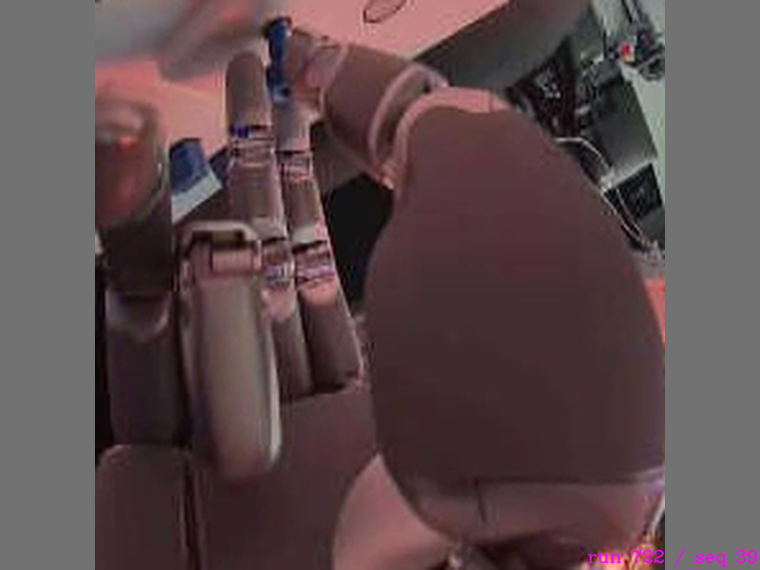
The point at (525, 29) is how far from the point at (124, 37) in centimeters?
~34 centimetres
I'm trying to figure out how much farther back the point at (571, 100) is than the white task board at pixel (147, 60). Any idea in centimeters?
~45 centimetres
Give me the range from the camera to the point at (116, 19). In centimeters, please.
~7 centimetres
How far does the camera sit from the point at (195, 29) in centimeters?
~9 centimetres
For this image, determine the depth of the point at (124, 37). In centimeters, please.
~8 centimetres
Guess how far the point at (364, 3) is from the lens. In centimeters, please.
~12 centimetres
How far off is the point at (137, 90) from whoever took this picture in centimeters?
~10 centimetres
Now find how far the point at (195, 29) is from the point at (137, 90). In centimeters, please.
~3 centimetres
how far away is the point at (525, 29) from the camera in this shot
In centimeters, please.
~28 centimetres
